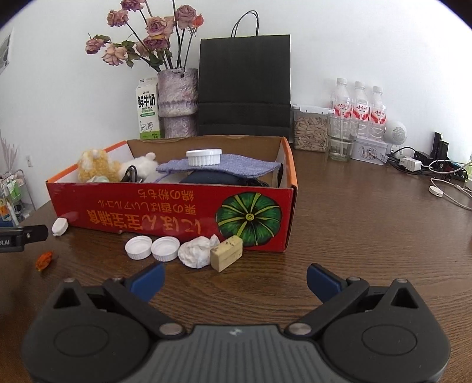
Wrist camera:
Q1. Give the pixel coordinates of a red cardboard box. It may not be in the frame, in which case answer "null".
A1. (x=165, y=211)

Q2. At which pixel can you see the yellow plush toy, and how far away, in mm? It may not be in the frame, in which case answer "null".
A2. (x=94, y=165), 253 mm

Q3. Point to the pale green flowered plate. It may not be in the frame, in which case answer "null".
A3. null

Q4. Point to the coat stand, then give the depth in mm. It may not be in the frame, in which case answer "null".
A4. null

